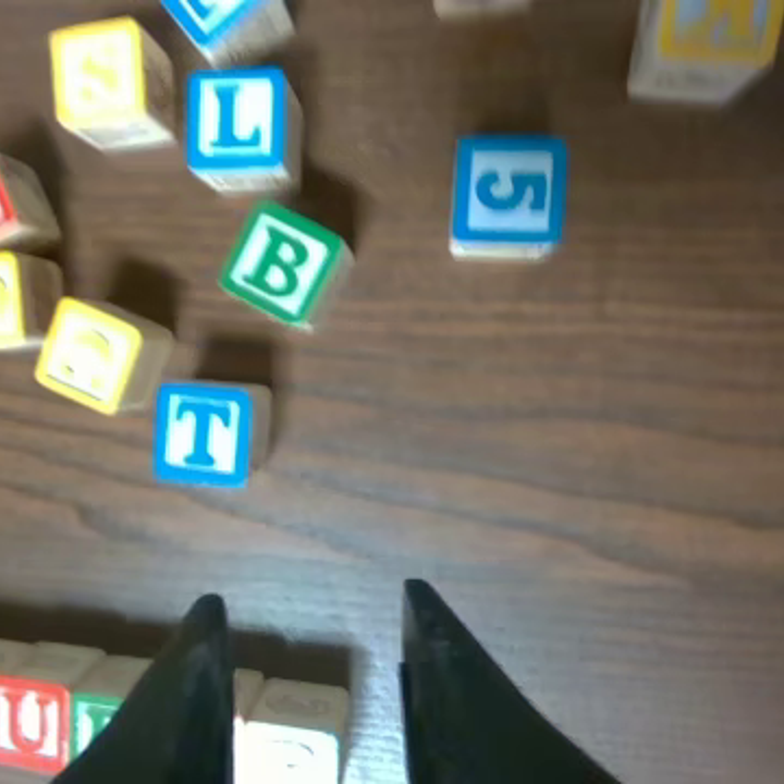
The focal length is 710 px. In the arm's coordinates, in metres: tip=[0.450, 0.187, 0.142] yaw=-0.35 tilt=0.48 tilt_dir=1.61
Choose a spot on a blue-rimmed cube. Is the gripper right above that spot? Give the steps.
Blue-rimmed cube: pixel (245, 131)
Where the gripper would land: (379, 497)
Error right in the image ~ -0.039 m
Error up in the image ~ 0.115 m
Image right, in the arm's axes = (cos(yaw), sin(yaw)) = (cos(-0.35), sin(-0.35)) = (0.939, -0.343)
Image up, in the arm's axes = (-sin(yaw), cos(yaw)) = (0.343, 0.939)
Move = error right * image right + error up * image up = -0.039 * (0.939, -0.343) + 0.115 * (0.343, 0.939) = (0.003, 0.121) m
Goal = tip + move = (0.450, 0.187) + (0.003, 0.121) = (0.453, 0.308) m
Distance to move = sqrt(0.003**2 + 0.121**2) = 0.121 m
Lined up (within 0.02 m)? 0.121 >= 0.02, so no
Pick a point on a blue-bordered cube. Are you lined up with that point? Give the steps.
Blue-bordered cube: pixel (510, 166)
Where the gripper would land: (379, 497)
Error right in the image ~ 0.039 m
Error up in the image ~ 0.100 m
Image right, in the arm's axes = (cos(yaw), sin(yaw)) = (cos(-0.35), sin(-0.35)) = (0.939, -0.343)
Image up, in the arm's axes = (-sin(yaw), cos(yaw)) = (0.343, 0.939)
Move = error right * image right + error up * image up = 0.039 * (0.939, -0.343) + 0.100 * (0.343, 0.939) = (0.071, 0.081) m
Goal = tip + move = (0.450, 0.187) + (0.071, 0.081) = (0.521, 0.268) m
Distance to move = sqrt(0.071**2 + 0.081**2) = 0.108 m
Lined up (within 0.02 m)? 0.108 >= 0.02, so no
